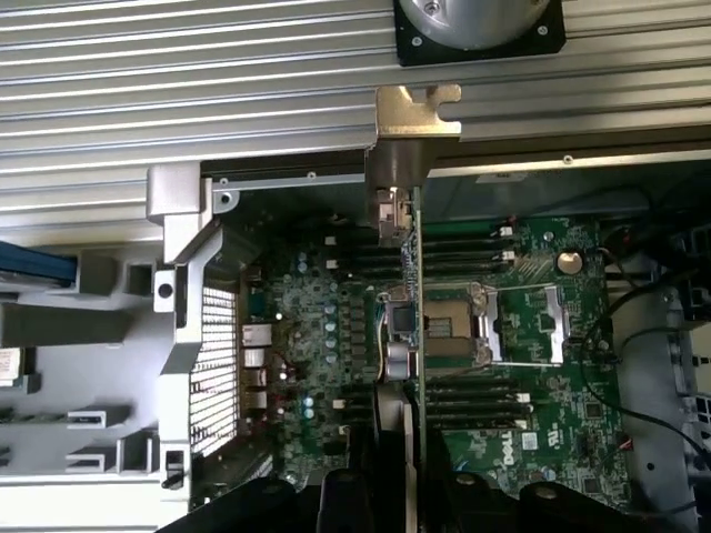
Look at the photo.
### From where the camera stands, is the surface at (514,157) or the socket near (478,333) closer?
The nearer one is the surface at (514,157).

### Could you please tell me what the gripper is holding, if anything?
A thin circuit card with a metal bracket

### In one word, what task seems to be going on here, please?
Assembly

### Which is closest to the camera between the surface at (547,184) and the surface at (241,62)?
The surface at (547,184) is nearer the lens.

### Is the surface at (98,156) set back farther from the camera than the surface at (218,488)? Write 1 for yes and 0 for no.
1

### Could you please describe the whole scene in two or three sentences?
The camera looks down on an open computer chassis with a green circuit board inside, fitted with several dark slots and some loose black cables. A thin board with a metal bracket is held upright in front of the camera. A ridged, silvery metal surface runs along the top of the view, and a grey plastic and metal frame is on the left.

